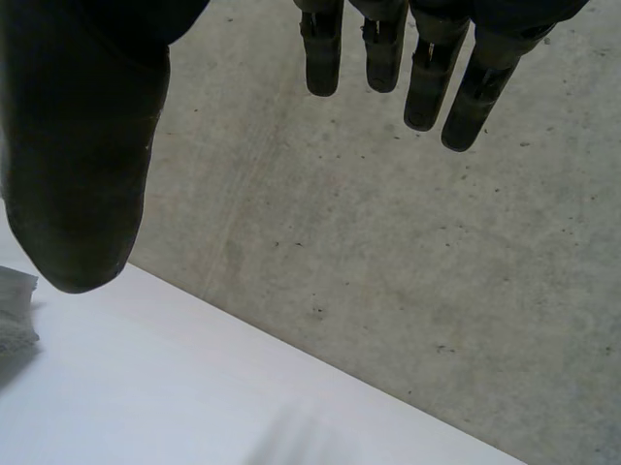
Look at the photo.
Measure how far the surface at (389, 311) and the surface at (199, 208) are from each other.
About 15.0 inches
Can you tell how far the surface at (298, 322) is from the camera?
About 26.0 inches
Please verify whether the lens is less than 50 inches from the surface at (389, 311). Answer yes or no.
Yes
